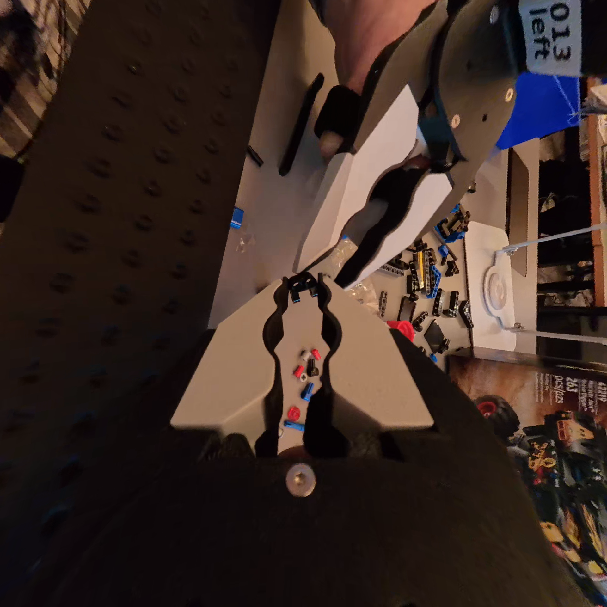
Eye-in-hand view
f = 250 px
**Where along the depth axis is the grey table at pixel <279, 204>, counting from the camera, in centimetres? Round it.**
~22 cm

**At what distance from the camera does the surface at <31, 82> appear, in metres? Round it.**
~0.12 m

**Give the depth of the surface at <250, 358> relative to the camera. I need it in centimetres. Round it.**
~8 cm

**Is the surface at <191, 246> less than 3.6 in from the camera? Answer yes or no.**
no

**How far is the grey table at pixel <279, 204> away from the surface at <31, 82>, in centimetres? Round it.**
~15 cm

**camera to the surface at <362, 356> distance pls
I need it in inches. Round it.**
~3 in

